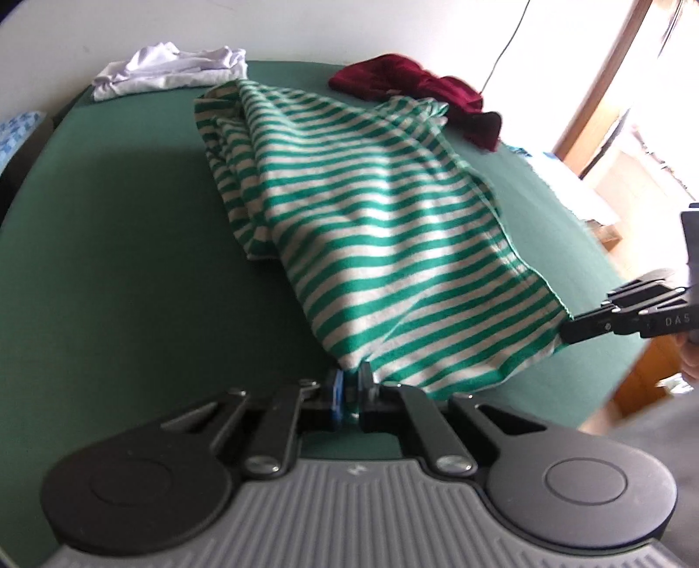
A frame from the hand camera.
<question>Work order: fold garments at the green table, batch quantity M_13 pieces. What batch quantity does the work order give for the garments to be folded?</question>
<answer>The work order gives a batch quantity of M_13 pieces.</answer>
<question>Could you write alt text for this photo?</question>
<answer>Robot grippers hold a striped garment over a green table with other cloth items behind it.</answer>
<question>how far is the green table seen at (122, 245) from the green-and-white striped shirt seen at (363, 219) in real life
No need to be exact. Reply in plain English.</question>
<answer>That's roughly 7 inches.</answer>
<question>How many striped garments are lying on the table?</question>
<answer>Just one</answer>
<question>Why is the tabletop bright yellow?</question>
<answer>It isn't; it's dark green.</answer>
